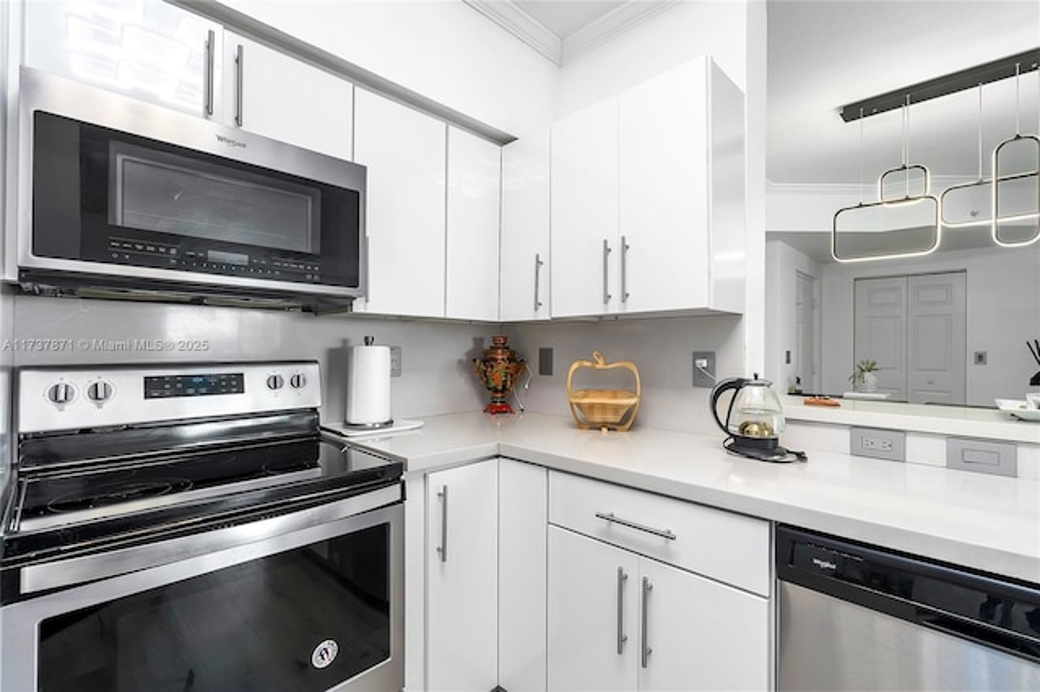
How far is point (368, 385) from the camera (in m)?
1.64
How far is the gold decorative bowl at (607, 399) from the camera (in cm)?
177.5
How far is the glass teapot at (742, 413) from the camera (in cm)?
140.5
